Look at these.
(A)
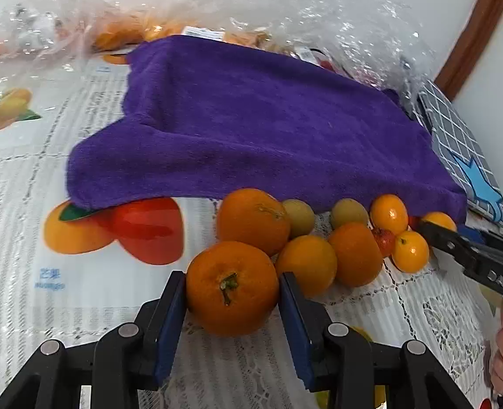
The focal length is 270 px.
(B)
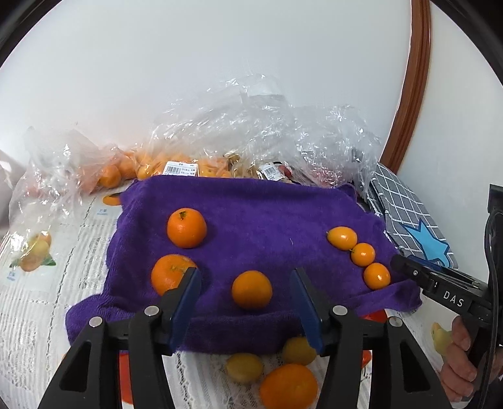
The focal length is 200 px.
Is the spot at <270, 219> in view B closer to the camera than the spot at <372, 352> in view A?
nope

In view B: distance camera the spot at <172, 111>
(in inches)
12.7

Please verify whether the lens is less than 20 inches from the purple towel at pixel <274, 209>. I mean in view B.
yep

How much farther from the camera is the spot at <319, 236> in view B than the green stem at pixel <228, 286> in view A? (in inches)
6.4

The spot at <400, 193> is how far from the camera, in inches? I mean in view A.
8.0

